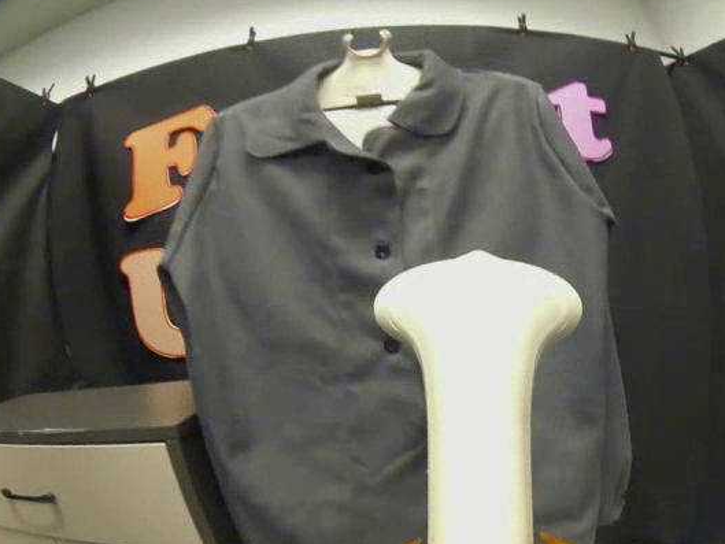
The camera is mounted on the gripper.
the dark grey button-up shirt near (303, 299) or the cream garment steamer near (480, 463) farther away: The dark grey button-up shirt.
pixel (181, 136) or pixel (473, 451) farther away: Pixel (181, 136).
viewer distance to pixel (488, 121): 47 cm.
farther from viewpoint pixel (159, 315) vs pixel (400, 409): Pixel (159, 315).
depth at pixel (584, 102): 111 cm.
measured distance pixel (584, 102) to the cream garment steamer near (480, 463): 132 cm.
